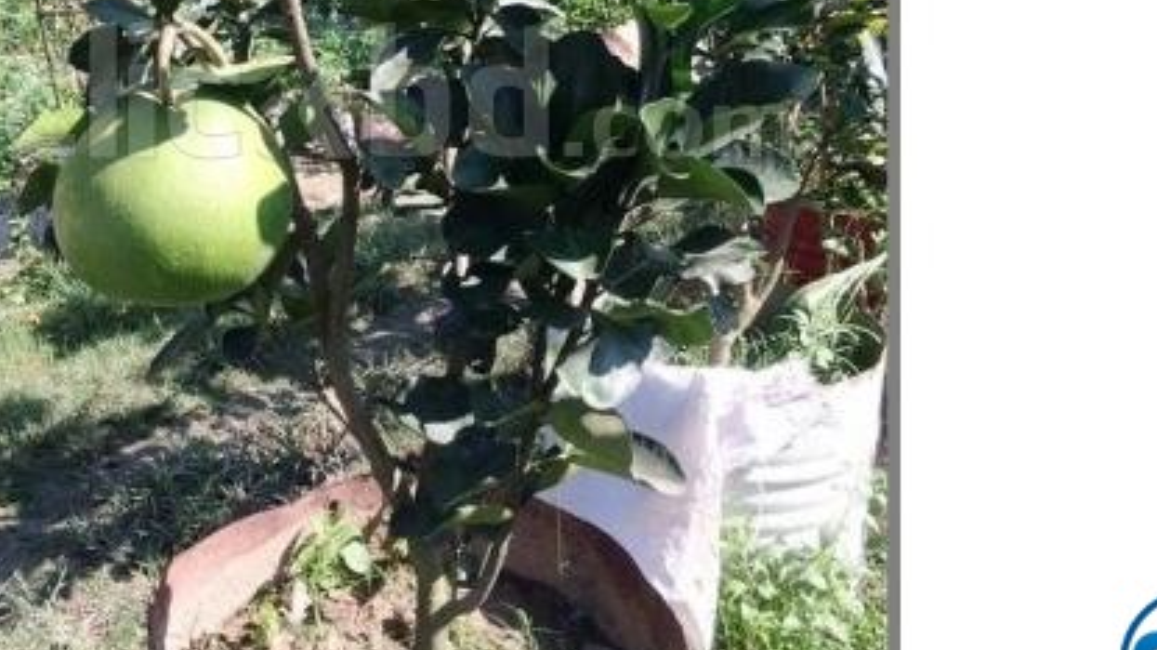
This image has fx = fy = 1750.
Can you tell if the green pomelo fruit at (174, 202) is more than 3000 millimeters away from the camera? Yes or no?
No

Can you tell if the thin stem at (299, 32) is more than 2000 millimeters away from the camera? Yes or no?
No

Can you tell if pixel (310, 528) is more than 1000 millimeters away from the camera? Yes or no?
Yes

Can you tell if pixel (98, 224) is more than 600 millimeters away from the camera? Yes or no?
Yes

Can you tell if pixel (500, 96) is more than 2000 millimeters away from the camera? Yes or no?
No

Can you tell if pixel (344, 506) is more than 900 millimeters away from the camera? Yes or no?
Yes

